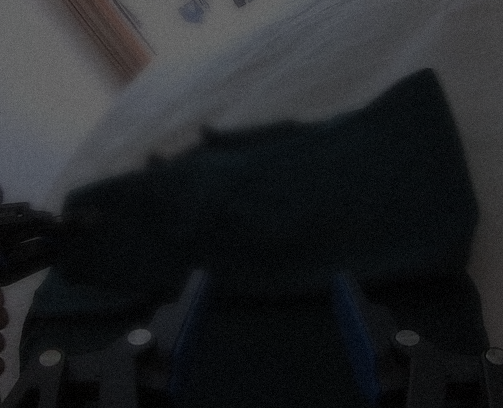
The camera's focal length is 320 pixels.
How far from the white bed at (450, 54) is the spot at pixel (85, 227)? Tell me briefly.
~44.1 cm
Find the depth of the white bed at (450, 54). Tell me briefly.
Somewhere near 29.6 cm.
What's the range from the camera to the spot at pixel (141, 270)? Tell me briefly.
Estimated at 26.5 cm.
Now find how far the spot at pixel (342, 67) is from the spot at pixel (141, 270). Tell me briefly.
Around 35.1 cm, point to point.
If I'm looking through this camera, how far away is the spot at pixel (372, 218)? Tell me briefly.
About 20.1 cm from the camera.
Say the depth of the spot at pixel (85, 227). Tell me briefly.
27.4 cm.
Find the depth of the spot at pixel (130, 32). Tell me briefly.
203.9 cm.
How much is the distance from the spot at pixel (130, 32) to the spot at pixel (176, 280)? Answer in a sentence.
My estimate is 239.9 cm.
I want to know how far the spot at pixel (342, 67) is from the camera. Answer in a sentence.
I'd estimate 39.3 cm.
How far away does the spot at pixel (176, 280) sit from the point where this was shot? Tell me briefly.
Looks like 25.2 cm.
